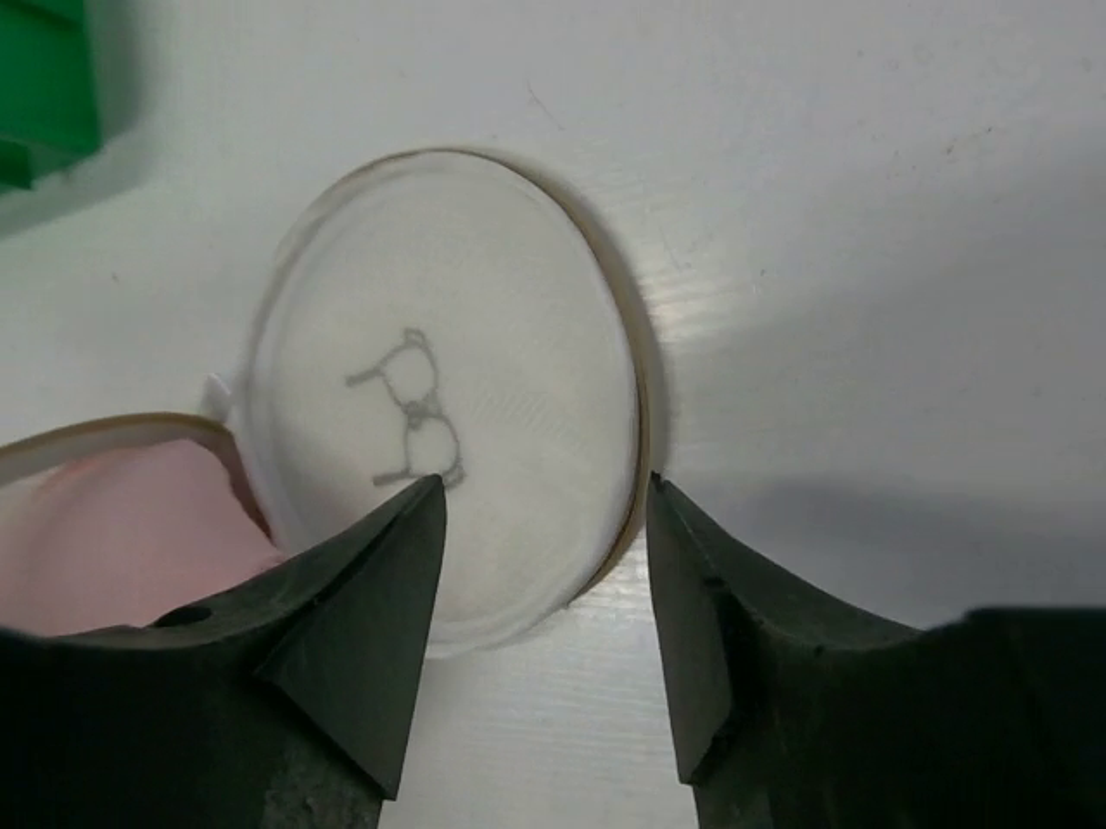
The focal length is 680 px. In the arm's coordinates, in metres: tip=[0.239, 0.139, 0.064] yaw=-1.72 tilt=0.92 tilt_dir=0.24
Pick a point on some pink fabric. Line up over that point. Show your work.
Pink fabric: pixel (132, 534)
Where the gripper would land: (635, 466)
Error right in the picture ~ -0.137 m
Error up in the picture ~ -0.022 m
Picture right, in the arm's axes = (cos(yaw), sin(yaw)) = (cos(-1.72), sin(-1.72)) = (-0.149, -0.989)
Picture up, in the arm's axes = (-sin(yaw), cos(yaw)) = (0.989, -0.149)
Move = error right * picture right + error up * picture up = -0.137 * (-0.149, -0.989) + (-0.022) * (0.989, -0.149) = (-0.001, 0.139) m
New position = tip + move = (0.239, 0.139) + (-0.001, 0.139) = (0.238, 0.278) m
Length of the move = sqrt((-0.001)**2 + 0.139**2) = 0.139 m
Lined up before moving (within 0.02 m)? 0.139 >= 0.02, so no
